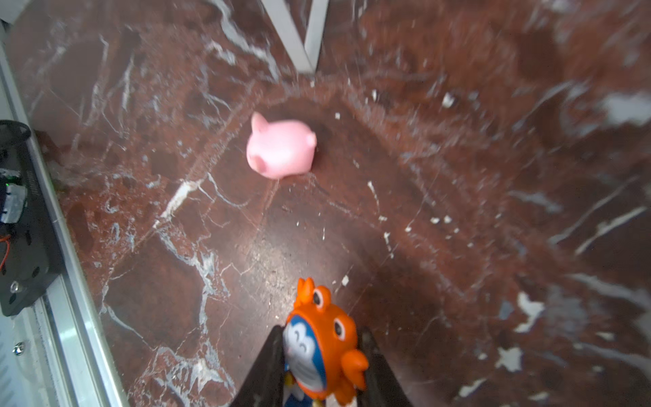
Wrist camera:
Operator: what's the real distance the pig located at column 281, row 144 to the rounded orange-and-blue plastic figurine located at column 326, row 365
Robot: 10.3 cm
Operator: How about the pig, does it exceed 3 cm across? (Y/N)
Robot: Y
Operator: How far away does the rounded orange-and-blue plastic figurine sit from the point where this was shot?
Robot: 7.1 cm
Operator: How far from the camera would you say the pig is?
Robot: 13.3 cm
